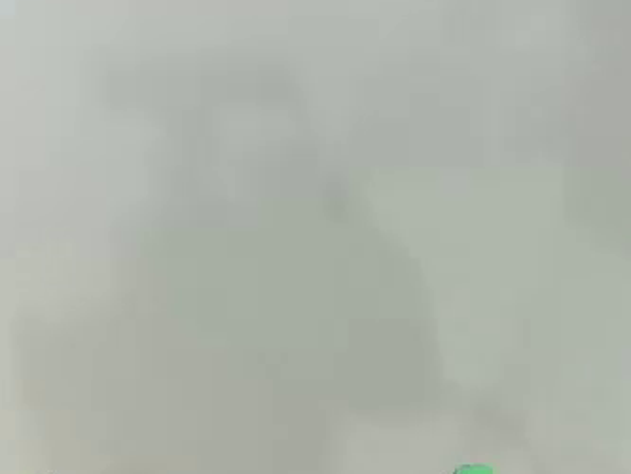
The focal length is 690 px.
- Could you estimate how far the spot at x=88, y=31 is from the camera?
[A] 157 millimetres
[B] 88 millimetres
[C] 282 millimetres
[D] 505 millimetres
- C
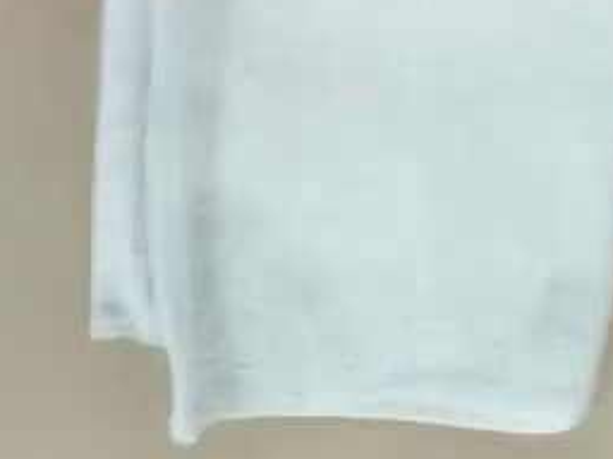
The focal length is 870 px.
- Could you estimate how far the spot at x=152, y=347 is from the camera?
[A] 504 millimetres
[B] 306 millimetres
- B
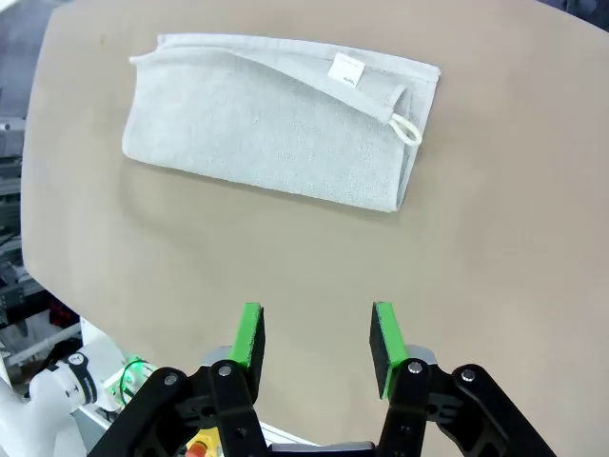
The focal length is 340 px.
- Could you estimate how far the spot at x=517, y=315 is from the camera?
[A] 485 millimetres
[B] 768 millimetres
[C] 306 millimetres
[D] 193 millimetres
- C
